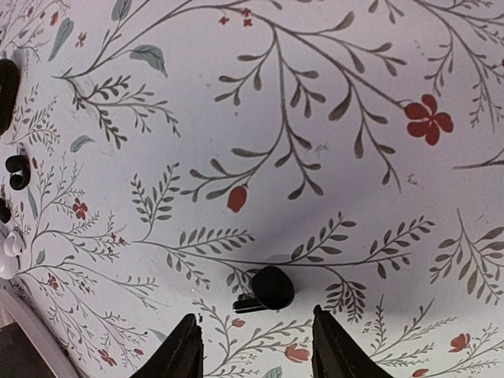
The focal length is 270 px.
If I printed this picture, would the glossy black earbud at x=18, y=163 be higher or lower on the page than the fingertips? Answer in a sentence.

In the picture, the glossy black earbud at x=18, y=163 appears higher than the fingertips.

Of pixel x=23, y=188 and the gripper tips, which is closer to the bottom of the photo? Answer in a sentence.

The gripper tips are closer to the bottom edge than pixel x=23, y=188.

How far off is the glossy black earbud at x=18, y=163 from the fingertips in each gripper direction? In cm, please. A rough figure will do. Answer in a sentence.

Relative to the jaws and in their own frame, the glossy black earbud at x=18, y=163 is 17 cm to the left, 4 cm up and 8 cm forward.

